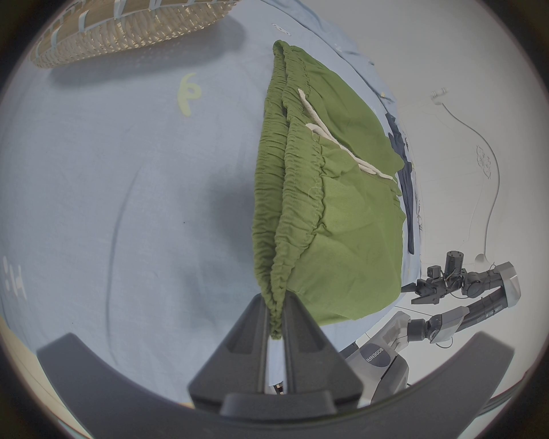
- depth from camera for the point at (247, 116)
Use cm. No need to be exact. Spell it out.
- twelve centimetres
- Please report the distance between the lens and the point at (178, 112). Use cm. No need to be exact. Spell it out.
- nine centimetres
- I'm wondering how far the point at (347, 295) is from the point at (178, 112). Use cm. No need to be exact. Spell it out.
- twenty centimetres
- Which of the point at (362, 116) and the point at (347, 295) is at the front, depth-wise?
- the point at (347, 295)
- What's the depth to the point at (212, 251)? Use cm. No need to be exact. Spell it out.
- ten centimetres
- The point at (188, 196) is how far from the camera? Use cm. No need to be exact. Spell it out.
- nine centimetres
- please estimate depth for the point at (279, 252)
Use cm. No need to be exact. Spell it out.
- eight centimetres
- what is distance between the point at (188, 196) and the point at (247, 116)
Use cm. No need to be exact. Spell it out.
- nine centimetres
